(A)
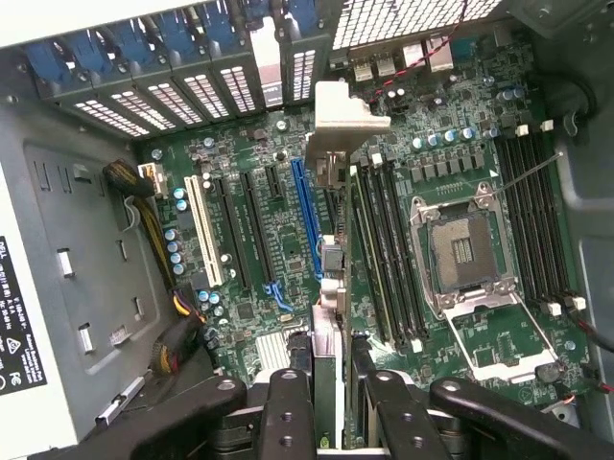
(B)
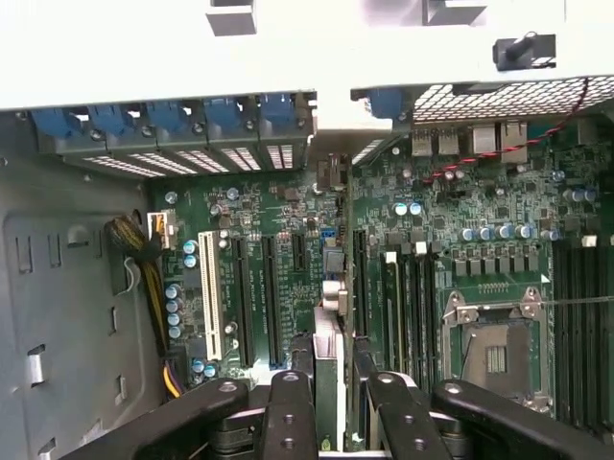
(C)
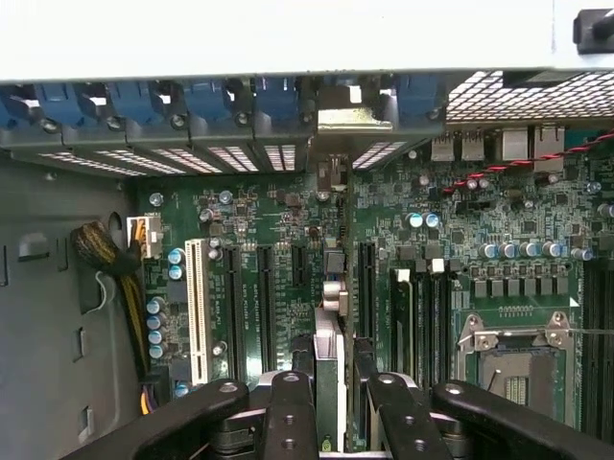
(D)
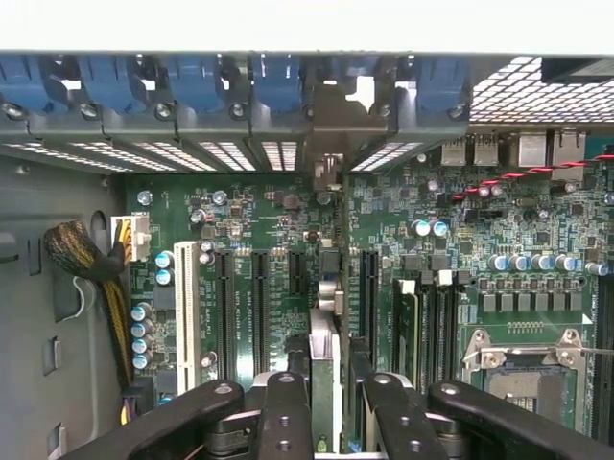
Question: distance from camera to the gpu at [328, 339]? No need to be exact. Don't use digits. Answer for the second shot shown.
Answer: Fourteen centimetres.

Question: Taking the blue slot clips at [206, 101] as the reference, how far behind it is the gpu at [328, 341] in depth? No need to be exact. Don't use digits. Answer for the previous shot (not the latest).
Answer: Three centimetres.

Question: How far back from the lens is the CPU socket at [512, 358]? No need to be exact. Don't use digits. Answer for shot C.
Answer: Twenty-four centimetres.

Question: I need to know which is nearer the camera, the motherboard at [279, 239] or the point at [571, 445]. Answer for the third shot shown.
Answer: The point at [571, 445].

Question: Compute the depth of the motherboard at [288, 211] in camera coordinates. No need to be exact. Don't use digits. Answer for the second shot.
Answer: Twenty-six centimetres.

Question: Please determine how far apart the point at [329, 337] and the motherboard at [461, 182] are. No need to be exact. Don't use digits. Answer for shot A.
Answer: Twenty-two centimetres.

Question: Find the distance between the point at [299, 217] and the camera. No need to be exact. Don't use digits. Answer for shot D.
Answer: Twenty-two centimetres.

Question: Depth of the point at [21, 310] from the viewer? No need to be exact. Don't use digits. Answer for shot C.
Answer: Fourteen centimetres.

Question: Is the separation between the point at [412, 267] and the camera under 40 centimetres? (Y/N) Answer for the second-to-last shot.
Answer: Y.

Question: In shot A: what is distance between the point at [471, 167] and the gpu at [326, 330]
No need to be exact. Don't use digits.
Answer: Twenty-two centimetres.

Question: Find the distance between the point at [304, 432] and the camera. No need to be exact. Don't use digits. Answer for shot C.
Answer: Eight centimetres.

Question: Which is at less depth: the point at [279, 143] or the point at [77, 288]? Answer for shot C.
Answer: The point at [279, 143].

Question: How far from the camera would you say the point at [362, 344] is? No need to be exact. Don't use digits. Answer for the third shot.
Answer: Fourteen centimetres.

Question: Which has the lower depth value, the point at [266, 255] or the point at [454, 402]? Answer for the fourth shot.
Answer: The point at [454, 402].

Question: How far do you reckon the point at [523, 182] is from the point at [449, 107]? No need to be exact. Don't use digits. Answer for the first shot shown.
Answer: Eight centimetres.

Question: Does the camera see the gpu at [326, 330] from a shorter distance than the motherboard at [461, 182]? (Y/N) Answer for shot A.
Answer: Y.

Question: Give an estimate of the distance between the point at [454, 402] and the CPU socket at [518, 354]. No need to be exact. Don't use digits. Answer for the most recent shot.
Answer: Fifteen centimetres.

